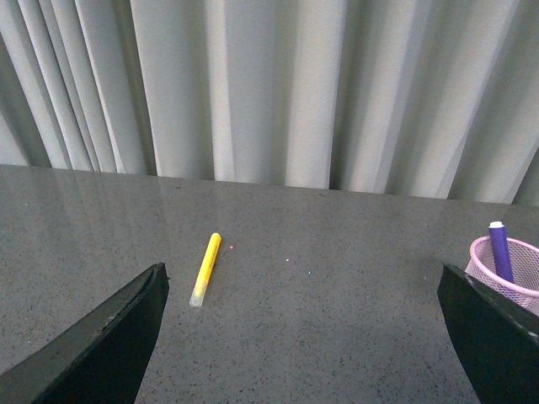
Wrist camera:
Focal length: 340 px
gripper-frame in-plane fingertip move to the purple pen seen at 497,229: right 24.7 cm, down 13.9 cm
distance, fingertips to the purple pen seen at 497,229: 36.8 cm
